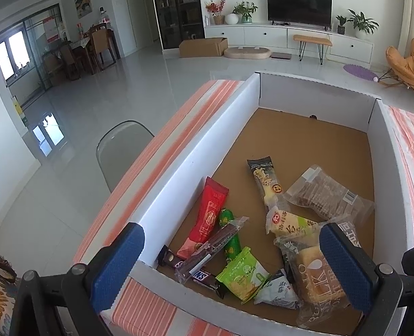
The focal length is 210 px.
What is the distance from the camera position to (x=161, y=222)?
0.269 m

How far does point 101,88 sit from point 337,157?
2.958m

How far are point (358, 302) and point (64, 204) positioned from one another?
5.266 feet

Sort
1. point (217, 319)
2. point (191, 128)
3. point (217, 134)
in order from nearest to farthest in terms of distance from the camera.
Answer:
point (217, 319)
point (217, 134)
point (191, 128)

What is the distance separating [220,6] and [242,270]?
10.346ft

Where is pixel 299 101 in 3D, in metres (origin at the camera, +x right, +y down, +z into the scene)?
(0.225, -0.163, 0.453)

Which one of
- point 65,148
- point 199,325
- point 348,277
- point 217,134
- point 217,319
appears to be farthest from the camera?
point 65,148

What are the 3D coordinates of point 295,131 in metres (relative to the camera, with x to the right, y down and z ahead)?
(0.202, -0.084, 0.440)

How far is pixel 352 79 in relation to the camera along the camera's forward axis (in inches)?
66.26

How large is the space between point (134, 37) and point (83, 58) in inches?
44.73

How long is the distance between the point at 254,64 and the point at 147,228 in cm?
237.5

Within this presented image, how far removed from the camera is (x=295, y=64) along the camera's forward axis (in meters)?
2.038

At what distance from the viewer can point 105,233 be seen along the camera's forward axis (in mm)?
332

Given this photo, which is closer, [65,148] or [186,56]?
[65,148]

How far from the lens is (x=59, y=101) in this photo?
8.627ft

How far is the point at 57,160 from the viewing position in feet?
5.155

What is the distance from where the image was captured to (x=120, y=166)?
0.735m

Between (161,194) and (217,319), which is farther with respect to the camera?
(161,194)

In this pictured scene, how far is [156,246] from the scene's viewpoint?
26.8 cm

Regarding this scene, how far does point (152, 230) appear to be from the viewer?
0.829 feet

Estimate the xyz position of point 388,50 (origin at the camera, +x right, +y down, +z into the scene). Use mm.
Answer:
(1787, -1202, 1213)

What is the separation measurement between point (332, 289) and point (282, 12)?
2.966 metres

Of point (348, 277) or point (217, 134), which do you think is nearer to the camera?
point (348, 277)
